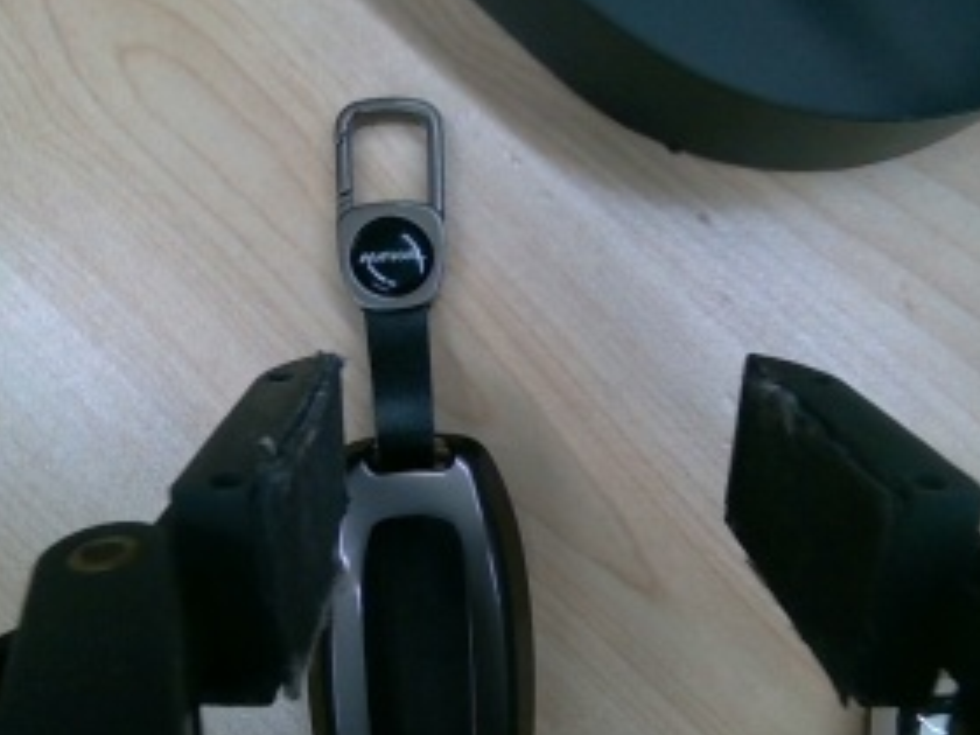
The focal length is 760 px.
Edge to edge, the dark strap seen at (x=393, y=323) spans 1.0cm.
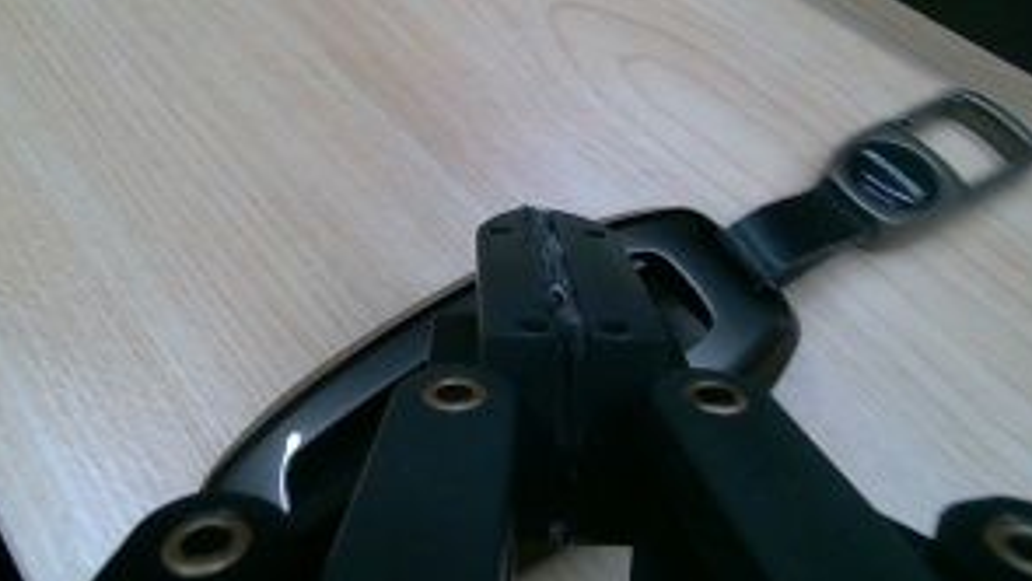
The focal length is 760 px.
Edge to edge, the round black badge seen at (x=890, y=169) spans 1.5cm.
